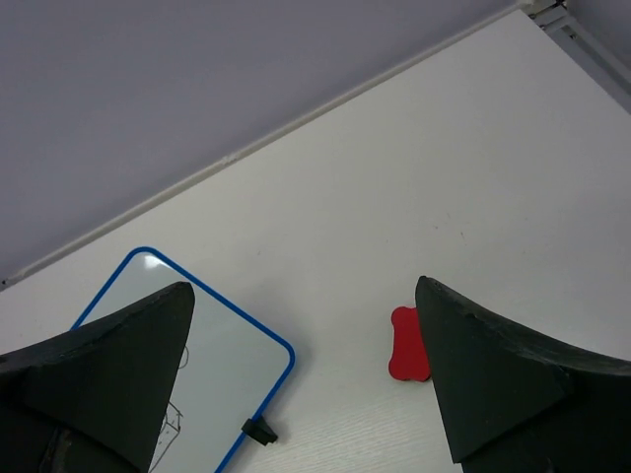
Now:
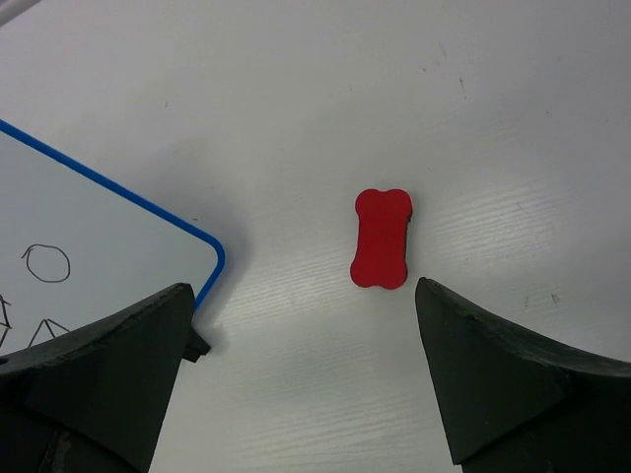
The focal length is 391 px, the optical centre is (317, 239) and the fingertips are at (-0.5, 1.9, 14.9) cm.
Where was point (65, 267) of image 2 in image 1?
[186, 356]
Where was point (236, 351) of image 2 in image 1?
[296, 441]
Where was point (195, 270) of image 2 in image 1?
[272, 368]
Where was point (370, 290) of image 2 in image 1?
[404, 383]
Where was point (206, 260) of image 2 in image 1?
[281, 360]
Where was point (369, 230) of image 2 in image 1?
[402, 336]
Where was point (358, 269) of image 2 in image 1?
[394, 365]
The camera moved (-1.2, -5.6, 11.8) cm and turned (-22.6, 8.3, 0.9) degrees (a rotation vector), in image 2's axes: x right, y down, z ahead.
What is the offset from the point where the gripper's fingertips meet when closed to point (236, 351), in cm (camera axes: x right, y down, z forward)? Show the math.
Match in image 1: (296, 441)
Lens distortion: small
Corrected for the turn = (296, 441) rotated by (22.6, -8.3, -0.9) degrees = (245, 274)
Parallax in y = 274 − 351 = -77 px
Pixels from centre = 274 − 239 = 35 px
Depth = (focal length × move down − pixels from centre × move ahead) ÷ parallax = (391 × (-5.6) − 35 × 11.8) ÷ (-77) = (-2189.6 − 413) ÷ (-77) = -2602.6 ÷ (-77) = 33.8 cm
Right of the camera = (x − centre x) × depth ÷ focal length = (236 − 317) × 33.8 ÷ 391 = -7.0 cm
Down from the camera = (y − centre y) × depth ÷ focal length = (351 − 239) × 33.8 ÷ 391 = 9.7 cm
Offset = (right, down, depth) − fingertips = (-7.0, 9.7, 33.8) − (-0.5, 1.9, 14.9) = (-6.5, 7.8, 18.9) cm
Would closing now pinch that exact spot? no
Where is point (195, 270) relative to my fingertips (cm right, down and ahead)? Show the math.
Match in image 1: (272, 368)
Lens distortion: small
Corrected for the turn = (272, 368) rotated by (22.6, -8.3, -0.9) degrees = (217, 211)
Parallax in y = 211 − 270 = -59 px
Pixels from centre = 211 − 239 = -28 px
Depth = (focal length × move down − pixels from centre × move ahead) ÷ parallax = (391 × (-5.6) − (-28) × 11.8) ÷ (-59) = (-2189.6 − (-330.4)) ÷ (-59) = -1859.2 ÷ (-59) = 31.5 cm
Right of the camera = (x − centre x) × depth ÷ focal length = (195 − 317) × 31.5 ÷ 391 = -9.8 cm
Down from the camera = (y − centre y) × depth ÷ focal length = (270 − 239) × 31.5 ÷ 391 = 2.5 cm
Offset = (right, down, depth) − fingertips = (-9.8, 2.5, 31.5) − (-0.5, 1.9, 14.9) = (-9.3, 0.6, 16.6) cm
Would closing now pinch that exact spot? no
